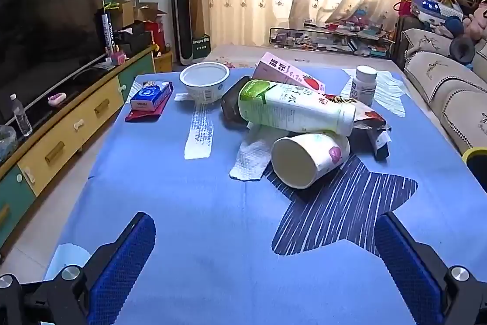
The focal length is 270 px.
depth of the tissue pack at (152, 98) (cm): 47
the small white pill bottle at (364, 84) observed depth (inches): 18
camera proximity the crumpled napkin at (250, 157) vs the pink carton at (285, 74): crumpled napkin
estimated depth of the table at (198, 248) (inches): 10
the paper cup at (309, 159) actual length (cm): 10
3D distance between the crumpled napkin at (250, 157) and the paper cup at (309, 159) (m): 0.09
